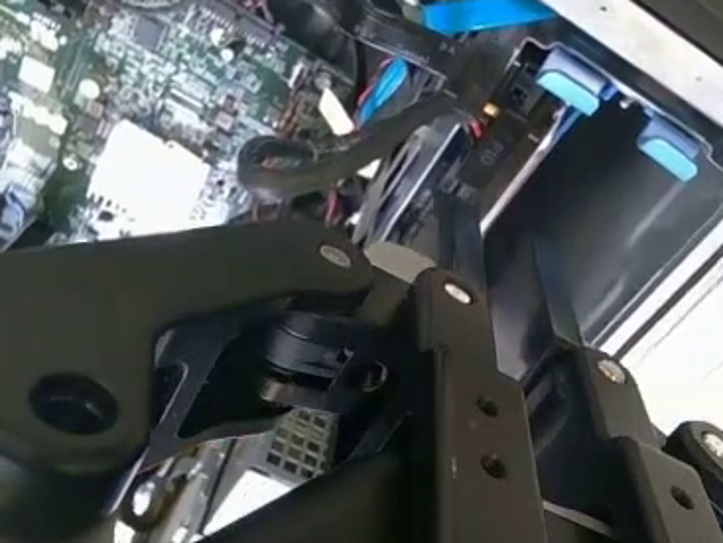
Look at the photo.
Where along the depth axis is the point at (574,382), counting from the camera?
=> 122 mm
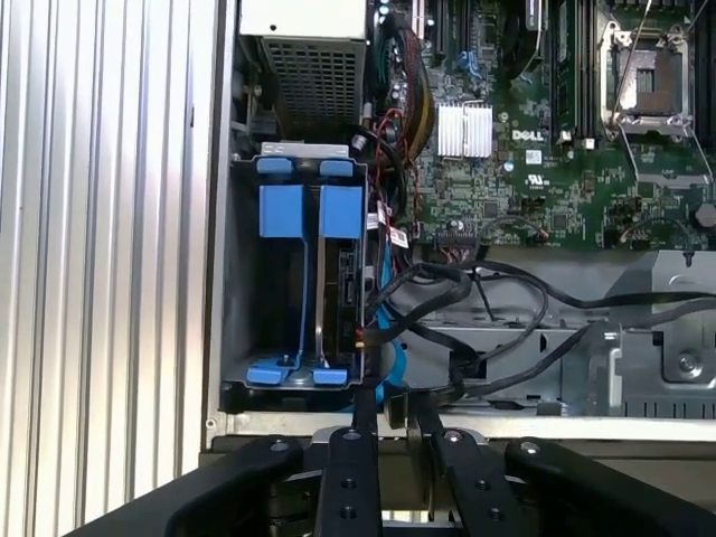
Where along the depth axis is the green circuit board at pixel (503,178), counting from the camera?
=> 364 mm
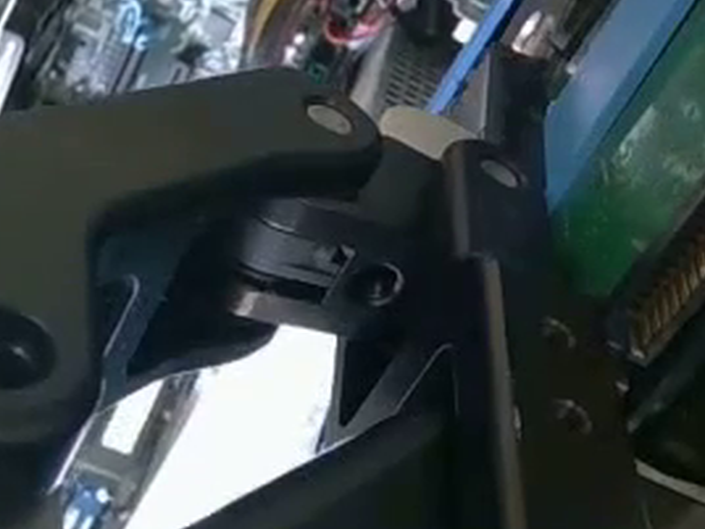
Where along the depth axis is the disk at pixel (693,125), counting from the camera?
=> 101 mm
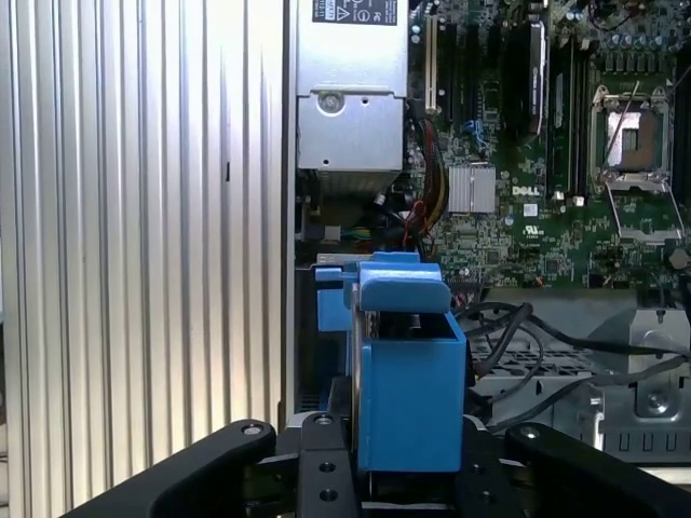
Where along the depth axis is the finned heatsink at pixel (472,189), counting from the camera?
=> 393 mm
